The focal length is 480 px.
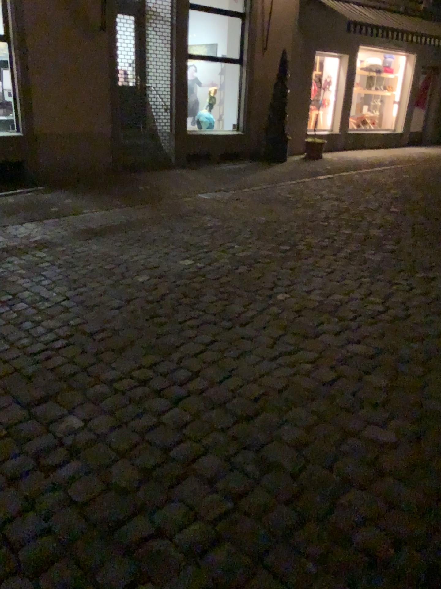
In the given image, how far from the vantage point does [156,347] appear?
2887 mm

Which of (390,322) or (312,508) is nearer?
(312,508)

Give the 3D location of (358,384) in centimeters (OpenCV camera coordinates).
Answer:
(70, 48, 243)

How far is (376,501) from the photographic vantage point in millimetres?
1711

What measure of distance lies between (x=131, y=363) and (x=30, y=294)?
1.59 meters

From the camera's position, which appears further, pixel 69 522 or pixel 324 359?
pixel 324 359

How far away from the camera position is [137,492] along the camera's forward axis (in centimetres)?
180

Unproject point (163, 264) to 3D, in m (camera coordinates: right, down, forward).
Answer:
(-0.52, -0.22, 4.45)

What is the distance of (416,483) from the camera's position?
179cm

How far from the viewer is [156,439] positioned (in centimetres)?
208

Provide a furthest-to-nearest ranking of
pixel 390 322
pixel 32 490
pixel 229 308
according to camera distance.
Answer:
pixel 229 308
pixel 390 322
pixel 32 490

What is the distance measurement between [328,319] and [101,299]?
171cm

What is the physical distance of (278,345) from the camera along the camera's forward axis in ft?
9.37

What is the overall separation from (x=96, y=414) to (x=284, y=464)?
92 cm

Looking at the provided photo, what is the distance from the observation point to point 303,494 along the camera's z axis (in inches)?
69.4

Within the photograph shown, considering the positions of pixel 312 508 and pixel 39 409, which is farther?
pixel 39 409

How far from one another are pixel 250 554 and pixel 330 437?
0.68m

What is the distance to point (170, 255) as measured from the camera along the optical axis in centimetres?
471

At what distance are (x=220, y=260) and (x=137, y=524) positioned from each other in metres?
3.07

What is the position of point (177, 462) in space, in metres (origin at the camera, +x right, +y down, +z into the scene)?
(-0.17, 0.70, 1.95)

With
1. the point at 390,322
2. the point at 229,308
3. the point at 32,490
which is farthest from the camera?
the point at 229,308

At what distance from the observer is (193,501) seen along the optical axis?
68.9 inches

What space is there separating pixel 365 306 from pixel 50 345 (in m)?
2.10
